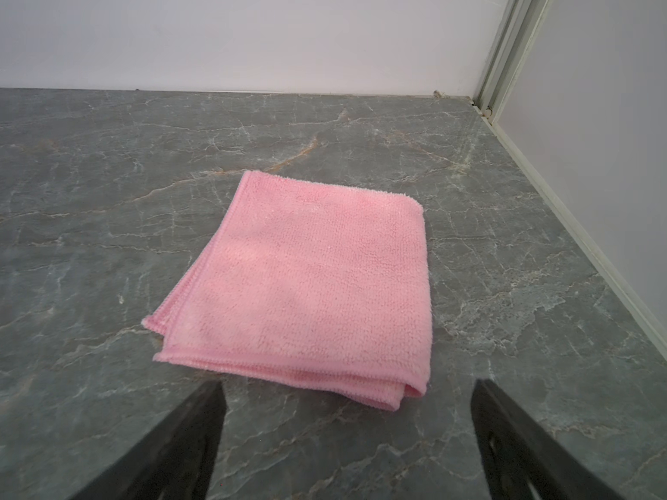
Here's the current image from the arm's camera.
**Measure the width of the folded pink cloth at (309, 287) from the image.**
16.4 centimeters

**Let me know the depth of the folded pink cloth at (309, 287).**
19.4 centimeters

